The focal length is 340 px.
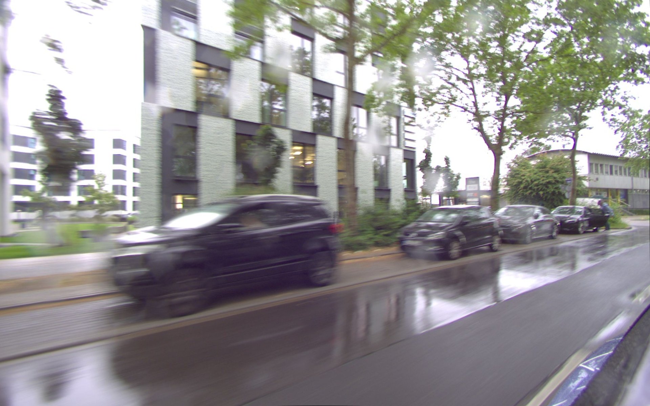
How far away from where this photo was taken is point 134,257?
4372mm

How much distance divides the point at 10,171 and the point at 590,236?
115ft

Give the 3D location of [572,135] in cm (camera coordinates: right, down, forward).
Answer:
(1765, -431, 2357)

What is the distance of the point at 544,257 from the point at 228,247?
886 cm

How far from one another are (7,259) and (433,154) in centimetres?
2428

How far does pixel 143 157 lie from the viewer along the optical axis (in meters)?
16.3

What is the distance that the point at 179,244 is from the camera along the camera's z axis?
4.58m

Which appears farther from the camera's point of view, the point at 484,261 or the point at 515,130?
the point at 515,130

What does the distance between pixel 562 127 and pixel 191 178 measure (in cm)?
2294

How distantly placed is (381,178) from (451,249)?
19788mm

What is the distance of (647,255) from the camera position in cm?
984

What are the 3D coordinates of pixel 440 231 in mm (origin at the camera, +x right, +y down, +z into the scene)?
(3225, 837, 9012)

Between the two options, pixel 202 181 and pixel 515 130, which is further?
pixel 515 130

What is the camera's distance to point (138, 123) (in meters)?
16.2

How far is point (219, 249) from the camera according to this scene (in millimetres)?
4823

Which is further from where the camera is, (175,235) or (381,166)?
(381,166)

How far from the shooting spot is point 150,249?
4.43m

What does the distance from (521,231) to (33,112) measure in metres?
17.6

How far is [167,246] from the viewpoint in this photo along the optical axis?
4.43 m

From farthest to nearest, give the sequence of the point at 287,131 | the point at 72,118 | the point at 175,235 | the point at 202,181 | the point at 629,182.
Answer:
the point at 629,182 > the point at 287,131 > the point at 202,181 > the point at 72,118 > the point at 175,235

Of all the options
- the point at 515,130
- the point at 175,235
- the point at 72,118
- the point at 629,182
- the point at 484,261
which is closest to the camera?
the point at 175,235

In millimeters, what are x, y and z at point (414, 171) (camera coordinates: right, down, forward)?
(8647, -2453, 31114)

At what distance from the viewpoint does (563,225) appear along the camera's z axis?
16.8 m
